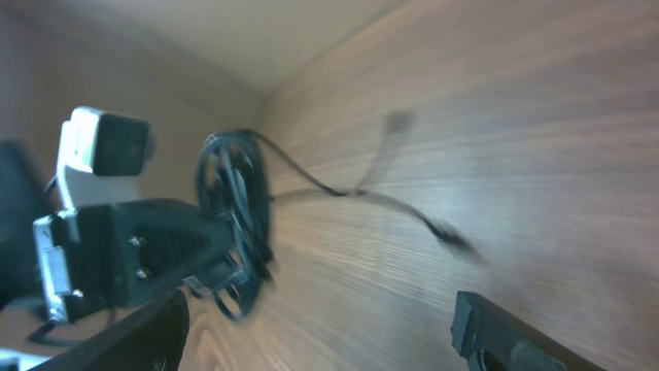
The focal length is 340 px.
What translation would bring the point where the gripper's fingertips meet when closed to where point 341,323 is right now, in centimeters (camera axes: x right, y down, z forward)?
(1.6, 11.1, 25.8)

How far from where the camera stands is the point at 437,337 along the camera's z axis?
257 mm

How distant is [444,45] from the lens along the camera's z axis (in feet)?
1.229

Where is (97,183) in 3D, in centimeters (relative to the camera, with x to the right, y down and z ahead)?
(-15.0, 0.0, 21.7)

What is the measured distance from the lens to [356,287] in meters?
0.353

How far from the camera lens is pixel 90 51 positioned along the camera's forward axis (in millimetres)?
756

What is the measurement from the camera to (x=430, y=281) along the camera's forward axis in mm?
280

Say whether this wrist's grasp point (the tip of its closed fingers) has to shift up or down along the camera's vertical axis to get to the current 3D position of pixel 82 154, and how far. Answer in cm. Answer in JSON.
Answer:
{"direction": "up", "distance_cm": 5.4}

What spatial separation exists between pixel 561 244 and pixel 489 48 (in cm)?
20.0

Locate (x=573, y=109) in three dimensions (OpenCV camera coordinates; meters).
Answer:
(0.174, -0.053, 0.233)

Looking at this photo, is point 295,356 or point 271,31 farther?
point 271,31

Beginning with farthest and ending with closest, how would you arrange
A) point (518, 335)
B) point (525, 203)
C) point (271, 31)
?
point (271, 31) → point (525, 203) → point (518, 335)

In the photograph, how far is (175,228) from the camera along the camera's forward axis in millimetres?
206

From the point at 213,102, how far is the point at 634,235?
0.895m

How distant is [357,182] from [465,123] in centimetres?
15.3

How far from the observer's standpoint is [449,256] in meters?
0.274

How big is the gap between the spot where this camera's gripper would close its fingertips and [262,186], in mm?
132

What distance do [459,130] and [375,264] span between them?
0.510 ft

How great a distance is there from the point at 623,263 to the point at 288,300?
0.366 meters

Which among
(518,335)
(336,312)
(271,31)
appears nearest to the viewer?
(518,335)

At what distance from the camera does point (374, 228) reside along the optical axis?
0.363 m

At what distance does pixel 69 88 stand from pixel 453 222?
0.851 metres

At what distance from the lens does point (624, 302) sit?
0.176 meters

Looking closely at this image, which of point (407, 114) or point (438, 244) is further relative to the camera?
point (407, 114)

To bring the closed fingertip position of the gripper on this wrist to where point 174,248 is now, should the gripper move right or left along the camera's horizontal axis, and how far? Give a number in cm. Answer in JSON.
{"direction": "left", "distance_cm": 9.3}

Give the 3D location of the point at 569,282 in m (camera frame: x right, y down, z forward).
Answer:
(0.147, 0.059, 0.199)

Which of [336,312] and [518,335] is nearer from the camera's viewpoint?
[518,335]
